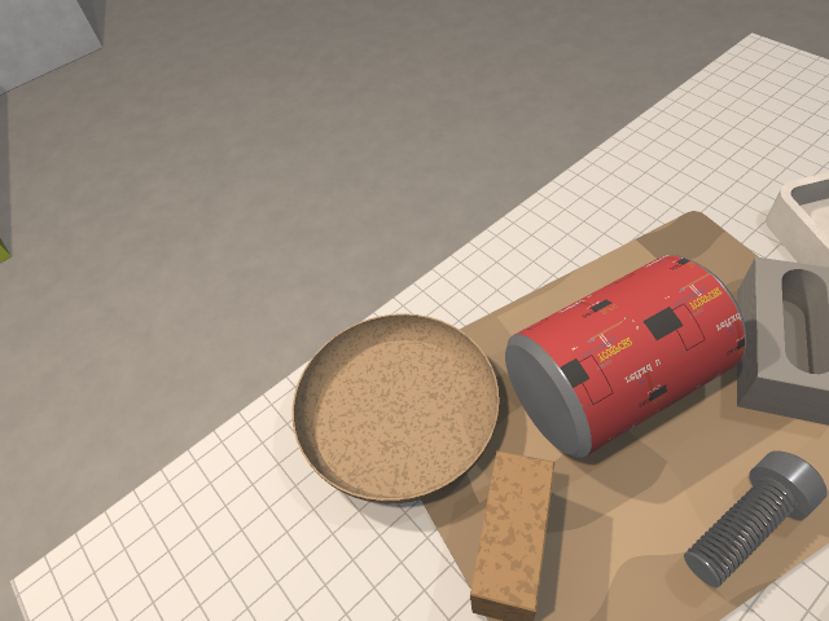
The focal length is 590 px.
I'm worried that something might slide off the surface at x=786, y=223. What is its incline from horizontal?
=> ~90 degrees
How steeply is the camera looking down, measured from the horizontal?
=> ~53 degrees
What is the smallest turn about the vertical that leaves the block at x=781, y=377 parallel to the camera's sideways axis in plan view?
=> ~73 degrees
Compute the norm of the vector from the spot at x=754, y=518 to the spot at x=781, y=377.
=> ~8 centimeters
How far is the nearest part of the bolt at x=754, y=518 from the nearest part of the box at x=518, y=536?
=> ~7 centimeters
